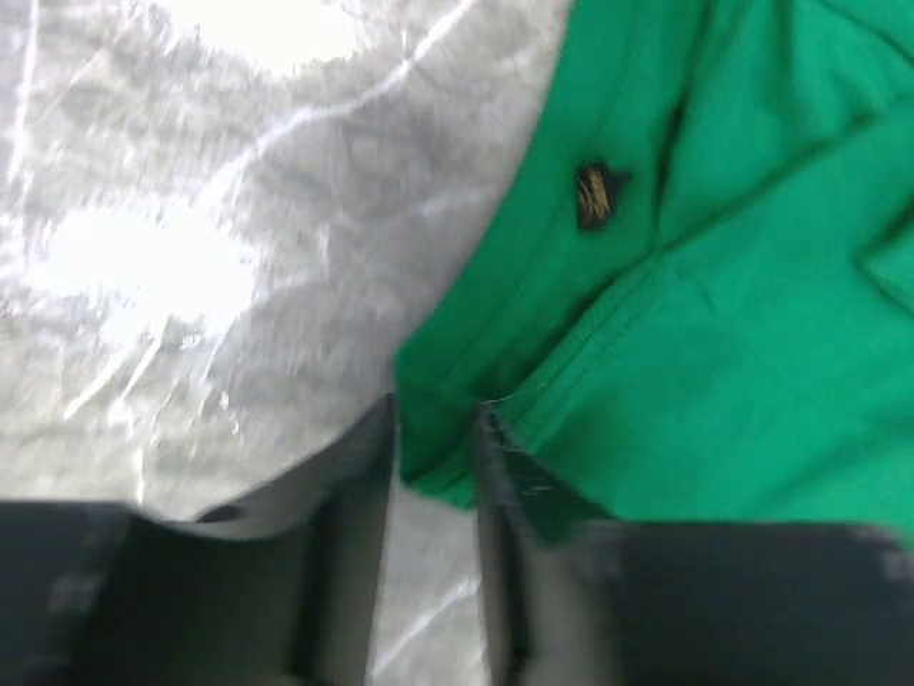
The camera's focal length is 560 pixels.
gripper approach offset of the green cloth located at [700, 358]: 2 centimeters
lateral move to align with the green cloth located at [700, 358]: 8 centimeters to the right
